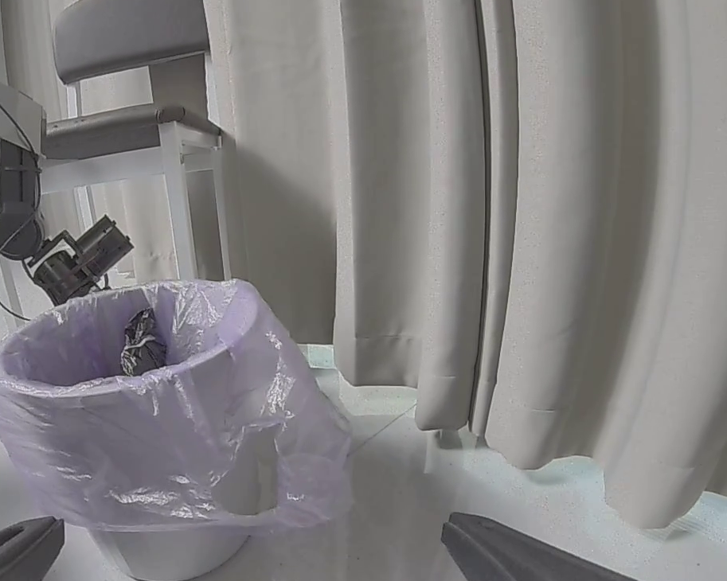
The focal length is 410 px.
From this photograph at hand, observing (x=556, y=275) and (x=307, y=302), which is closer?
(x=556, y=275)

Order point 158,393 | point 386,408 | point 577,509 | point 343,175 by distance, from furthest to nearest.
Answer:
1. point 386,408
2. point 343,175
3. point 577,509
4. point 158,393

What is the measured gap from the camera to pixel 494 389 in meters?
0.480

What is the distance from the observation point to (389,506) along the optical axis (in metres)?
0.431

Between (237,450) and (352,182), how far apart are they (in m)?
0.371

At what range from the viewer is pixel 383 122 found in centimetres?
50.2

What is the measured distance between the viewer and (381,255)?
1.813 ft

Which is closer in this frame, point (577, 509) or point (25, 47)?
point (577, 509)

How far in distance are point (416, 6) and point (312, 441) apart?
495mm

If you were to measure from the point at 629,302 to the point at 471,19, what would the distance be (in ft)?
1.013

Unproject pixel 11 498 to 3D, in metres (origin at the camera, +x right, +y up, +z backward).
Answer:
(-0.412, -0.255, -0.340)

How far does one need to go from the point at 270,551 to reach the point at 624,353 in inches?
16.47

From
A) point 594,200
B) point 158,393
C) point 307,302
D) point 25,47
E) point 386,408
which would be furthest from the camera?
point 25,47

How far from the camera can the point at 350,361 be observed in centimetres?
60.7

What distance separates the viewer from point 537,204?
383mm

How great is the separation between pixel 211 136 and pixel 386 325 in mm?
425

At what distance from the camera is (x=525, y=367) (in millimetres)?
428

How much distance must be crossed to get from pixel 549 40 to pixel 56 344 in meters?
0.532

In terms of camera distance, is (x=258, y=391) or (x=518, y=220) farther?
(x=518, y=220)

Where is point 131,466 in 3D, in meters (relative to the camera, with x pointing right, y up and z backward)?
(-0.141, -0.112, -0.217)

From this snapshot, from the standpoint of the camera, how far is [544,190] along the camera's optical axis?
0.373 m

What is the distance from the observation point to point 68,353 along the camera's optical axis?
0.338m

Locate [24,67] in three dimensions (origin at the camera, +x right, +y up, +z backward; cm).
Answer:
(-189.9, 140.4, -173.5)
